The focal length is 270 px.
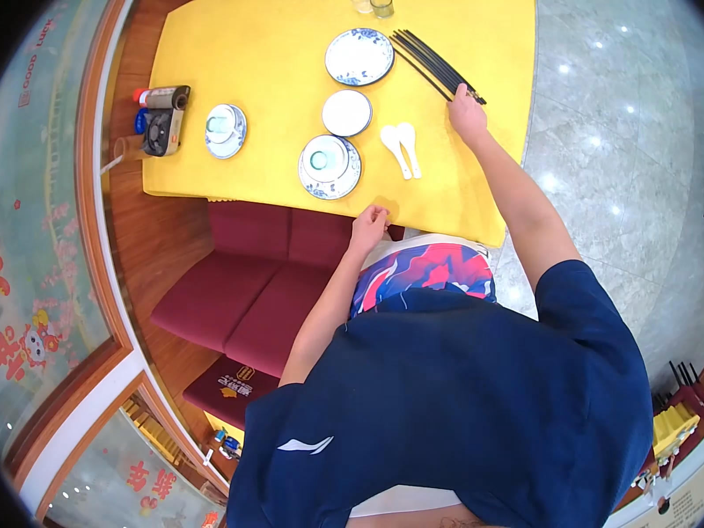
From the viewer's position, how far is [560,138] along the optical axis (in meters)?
0.98

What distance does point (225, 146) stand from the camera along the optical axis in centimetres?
67.8

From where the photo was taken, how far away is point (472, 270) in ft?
1.51

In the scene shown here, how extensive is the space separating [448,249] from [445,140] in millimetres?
262

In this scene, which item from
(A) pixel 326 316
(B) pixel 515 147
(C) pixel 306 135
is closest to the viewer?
(A) pixel 326 316

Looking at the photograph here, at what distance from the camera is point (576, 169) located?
102.0 centimetres

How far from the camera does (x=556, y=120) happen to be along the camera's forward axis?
94.7cm

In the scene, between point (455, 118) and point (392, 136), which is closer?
point (455, 118)

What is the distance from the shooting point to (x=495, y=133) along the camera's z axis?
51.8cm

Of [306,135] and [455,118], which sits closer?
[455,118]

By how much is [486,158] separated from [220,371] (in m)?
1.46

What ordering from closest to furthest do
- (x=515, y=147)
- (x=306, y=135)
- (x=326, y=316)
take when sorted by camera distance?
(x=326, y=316)
(x=515, y=147)
(x=306, y=135)

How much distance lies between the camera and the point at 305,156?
0.59 meters

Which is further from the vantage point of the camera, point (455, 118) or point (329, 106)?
point (329, 106)

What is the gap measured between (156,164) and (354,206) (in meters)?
0.77

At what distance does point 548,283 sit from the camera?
0.769ft

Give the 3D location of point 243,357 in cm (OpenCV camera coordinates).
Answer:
(-31.8, 26.6, 70.5)

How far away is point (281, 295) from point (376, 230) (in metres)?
0.44

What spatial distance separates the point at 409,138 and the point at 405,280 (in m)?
0.34

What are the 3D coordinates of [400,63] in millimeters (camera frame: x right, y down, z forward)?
(105, -477, 505)

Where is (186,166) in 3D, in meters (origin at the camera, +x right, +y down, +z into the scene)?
(-0.569, -0.334, 0.753)

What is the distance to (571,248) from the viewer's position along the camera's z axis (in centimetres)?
24.5

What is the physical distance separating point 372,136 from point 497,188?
0.34m
